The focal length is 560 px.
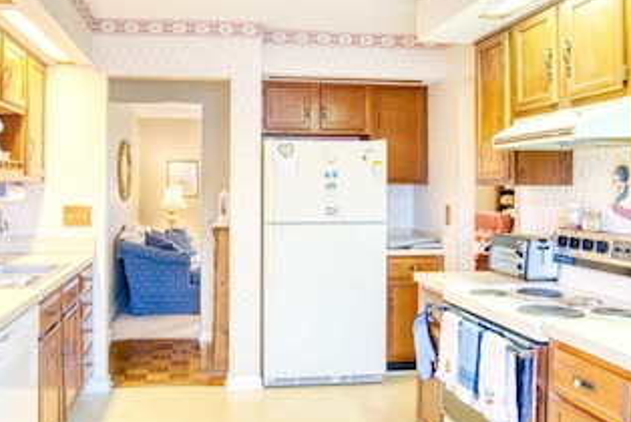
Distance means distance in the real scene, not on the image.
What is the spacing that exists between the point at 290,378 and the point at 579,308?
1999 millimetres

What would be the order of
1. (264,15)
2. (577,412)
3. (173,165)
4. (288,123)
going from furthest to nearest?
(173,165), (288,123), (264,15), (577,412)

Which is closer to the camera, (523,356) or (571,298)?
(523,356)

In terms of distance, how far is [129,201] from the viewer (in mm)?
6443

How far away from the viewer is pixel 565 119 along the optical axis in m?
2.21

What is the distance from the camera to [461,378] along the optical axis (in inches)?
89.0

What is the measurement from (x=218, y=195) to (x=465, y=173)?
6.45ft

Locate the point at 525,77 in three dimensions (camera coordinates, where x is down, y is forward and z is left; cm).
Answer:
(-61, 261, -92)

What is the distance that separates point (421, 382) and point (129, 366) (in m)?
2.16

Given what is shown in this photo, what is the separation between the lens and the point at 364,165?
144 inches

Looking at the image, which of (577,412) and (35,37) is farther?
(35,37)

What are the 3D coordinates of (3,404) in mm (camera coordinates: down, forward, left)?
(667, 1850, 1082)

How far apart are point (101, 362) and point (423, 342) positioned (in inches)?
84.1

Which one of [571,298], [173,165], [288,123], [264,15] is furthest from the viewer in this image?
[173,165]

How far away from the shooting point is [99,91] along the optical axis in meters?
3.39

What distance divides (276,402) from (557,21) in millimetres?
2528

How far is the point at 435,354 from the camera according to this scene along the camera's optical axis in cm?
257

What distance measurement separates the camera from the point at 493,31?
2808mm

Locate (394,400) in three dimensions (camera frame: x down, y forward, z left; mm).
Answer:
(1146, 3539, -458)

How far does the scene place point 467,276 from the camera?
2926 millimetres

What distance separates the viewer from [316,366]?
12.1 ft

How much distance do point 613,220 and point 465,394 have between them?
3.38 feet

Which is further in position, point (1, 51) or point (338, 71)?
point (338, 71)
